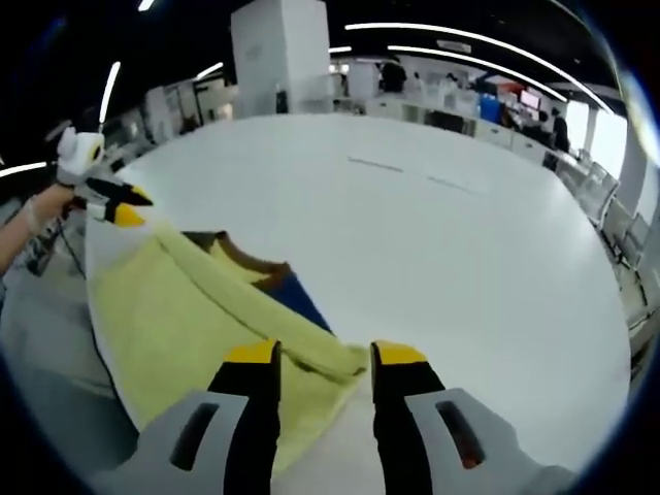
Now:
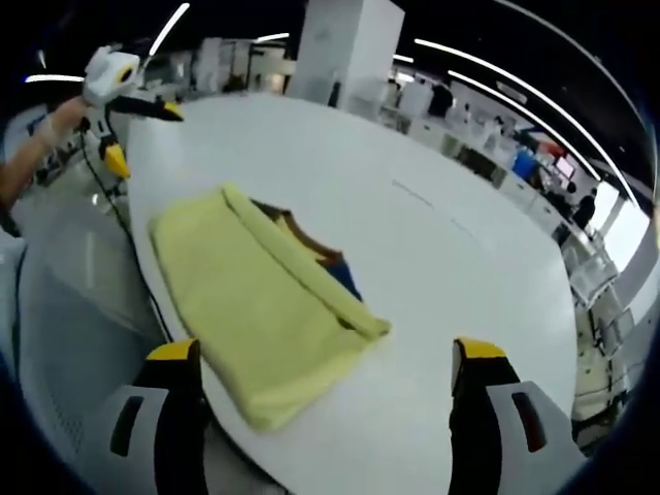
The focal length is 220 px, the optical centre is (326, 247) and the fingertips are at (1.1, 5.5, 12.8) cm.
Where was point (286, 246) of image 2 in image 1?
[217, 277]
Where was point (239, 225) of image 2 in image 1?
[172, 265]
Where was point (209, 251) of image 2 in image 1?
[144, 304]
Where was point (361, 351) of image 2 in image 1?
[335, 402]
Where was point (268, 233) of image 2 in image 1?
[198, 266]
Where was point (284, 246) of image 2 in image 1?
[215, 277]
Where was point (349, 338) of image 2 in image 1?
[313, 385]
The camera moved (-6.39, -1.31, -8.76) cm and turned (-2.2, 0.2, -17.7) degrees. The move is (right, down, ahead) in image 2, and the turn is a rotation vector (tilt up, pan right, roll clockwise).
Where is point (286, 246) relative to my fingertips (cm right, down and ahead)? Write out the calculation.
Match in image 1: (217, 277)
Lens distortion: too large to triangulate
Estimated depth ≈ 29.7 cm
Right of the camera ≈ -5.6 cm
Down from the camera ≈ -0.1 cm
From the fingertips = (right, down, depth) − fingertips = (-5.6, -0.1, 29.7) − (1.1, 5.5, 12.8) = (-6.7, -5.6, 16.9) cm
Would the fingertips close on that exact spot? no
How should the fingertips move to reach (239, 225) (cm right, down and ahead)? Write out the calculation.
Match in image 1: (172, 265)
Lens distortion: too large to triangulate
Estimated depth ≈ 32.1 cm
Right of the camera ≈ -13.5 cm
Down from the camera ≈ -3.4 cm
From the fingertips = (right, down, depth) − fingertips = (-13.5, -3.4, 32.1) − (1.1, 5.5, 12.8) = (-14.6, -8.9, 19.3) cm
Would the fingertips close on that exact spot? no
